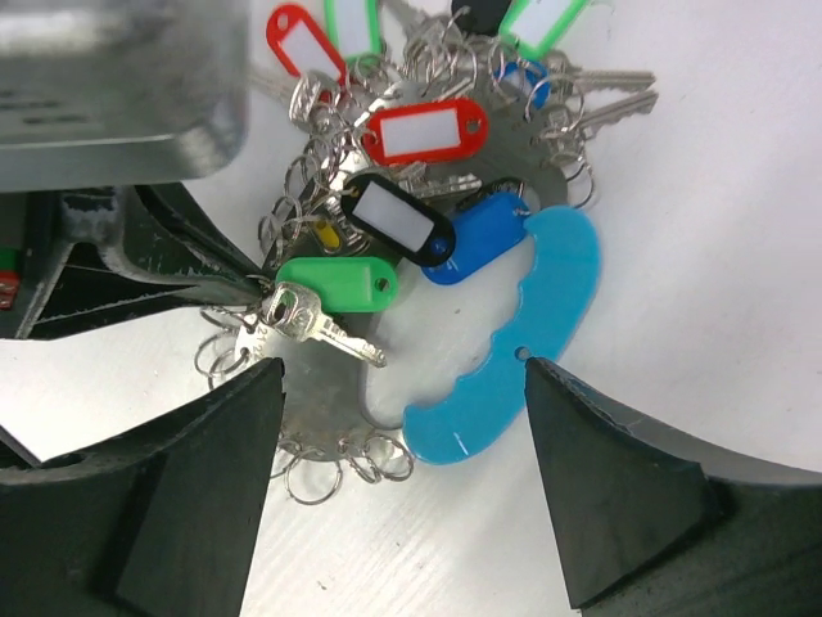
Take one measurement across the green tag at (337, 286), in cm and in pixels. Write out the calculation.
Real size ~ 2.1 cm
Edge pixels: (337, 257), (337, 312)
Size in the image = 312 - 257 = 55 px
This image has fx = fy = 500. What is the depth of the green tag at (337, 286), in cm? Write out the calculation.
Depth = focal length * real size / size in the image = 500 * 2.1 / 55 = 19.1 cm
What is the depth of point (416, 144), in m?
0.19
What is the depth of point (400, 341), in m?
0.20
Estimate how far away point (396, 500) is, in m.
0.20
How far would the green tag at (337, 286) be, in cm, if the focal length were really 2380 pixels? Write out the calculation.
Depth = focal length * real size / size in the image = 2380 * 2.1 / 55 = 90.9 cm
